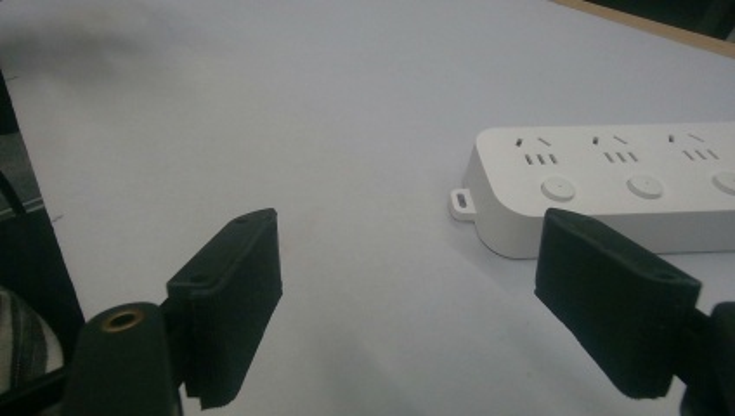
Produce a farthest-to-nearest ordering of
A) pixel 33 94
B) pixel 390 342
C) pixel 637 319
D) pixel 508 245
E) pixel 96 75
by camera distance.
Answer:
pixel 96 75 > pixel 33 94 > pixel 508 245 > pixel 390 342 > pixel 637 319

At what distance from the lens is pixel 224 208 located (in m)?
0.206

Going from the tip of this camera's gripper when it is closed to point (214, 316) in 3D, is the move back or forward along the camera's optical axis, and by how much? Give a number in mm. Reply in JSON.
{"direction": "back", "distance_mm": 48}

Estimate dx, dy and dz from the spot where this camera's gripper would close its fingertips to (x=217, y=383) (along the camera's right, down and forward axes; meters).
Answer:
(-0.036, 0.025, -0.045)

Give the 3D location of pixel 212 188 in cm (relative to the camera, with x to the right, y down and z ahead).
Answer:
(-8.9, -1.1, 21.7)

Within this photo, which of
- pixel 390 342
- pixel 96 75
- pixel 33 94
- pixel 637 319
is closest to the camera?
pixel 637 319

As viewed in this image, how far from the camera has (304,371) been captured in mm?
147

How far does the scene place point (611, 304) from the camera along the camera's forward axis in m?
0.074

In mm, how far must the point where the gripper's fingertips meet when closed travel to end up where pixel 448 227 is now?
93

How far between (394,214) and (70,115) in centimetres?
24.3

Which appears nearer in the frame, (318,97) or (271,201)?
(271,201)

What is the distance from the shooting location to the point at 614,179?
178 mm

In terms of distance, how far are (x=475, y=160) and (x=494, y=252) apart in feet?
0.158

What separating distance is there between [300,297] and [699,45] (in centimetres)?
47.3

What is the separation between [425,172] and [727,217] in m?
0.142

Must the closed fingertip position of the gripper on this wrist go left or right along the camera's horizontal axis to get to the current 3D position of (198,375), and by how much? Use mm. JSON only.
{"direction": "left", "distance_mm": 39}

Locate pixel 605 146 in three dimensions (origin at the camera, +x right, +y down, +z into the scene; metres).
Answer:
(0.125, -0.032, 0.196)

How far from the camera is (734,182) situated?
17.4 cm

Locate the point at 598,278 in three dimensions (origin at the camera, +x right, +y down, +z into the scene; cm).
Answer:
(4.8, 1.4, 7.7)

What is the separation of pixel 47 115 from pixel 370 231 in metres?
0.249

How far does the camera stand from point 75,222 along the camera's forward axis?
19.7 centimetres

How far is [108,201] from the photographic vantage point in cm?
20.8

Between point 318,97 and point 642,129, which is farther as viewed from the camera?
point 318,97

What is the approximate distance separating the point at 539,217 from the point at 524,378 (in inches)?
2.59

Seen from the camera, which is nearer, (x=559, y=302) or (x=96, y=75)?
(x=559, y=302)

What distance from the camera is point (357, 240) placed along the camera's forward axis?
0.193 m

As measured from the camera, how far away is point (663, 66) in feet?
1.064
